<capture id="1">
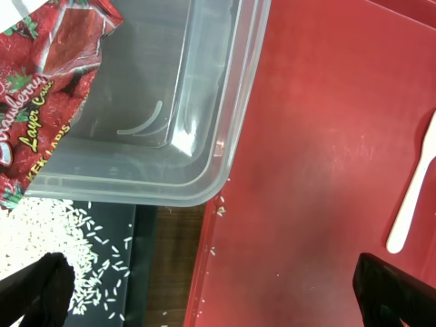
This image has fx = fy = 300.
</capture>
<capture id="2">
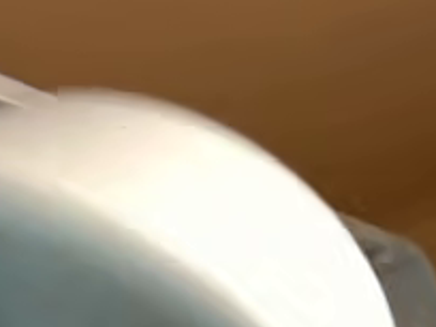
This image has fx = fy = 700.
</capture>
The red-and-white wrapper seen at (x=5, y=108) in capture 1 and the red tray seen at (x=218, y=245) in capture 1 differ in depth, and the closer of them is the red-and-white wrapper.
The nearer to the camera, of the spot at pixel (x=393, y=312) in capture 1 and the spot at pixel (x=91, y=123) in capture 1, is the spot at pixel (x=393, y=312) in capture 1.
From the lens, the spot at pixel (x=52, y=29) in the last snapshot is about 304 mm away.
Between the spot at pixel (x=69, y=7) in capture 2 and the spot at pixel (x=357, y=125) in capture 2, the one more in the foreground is the spot at pixel (x=69, y=7) in capture 2.
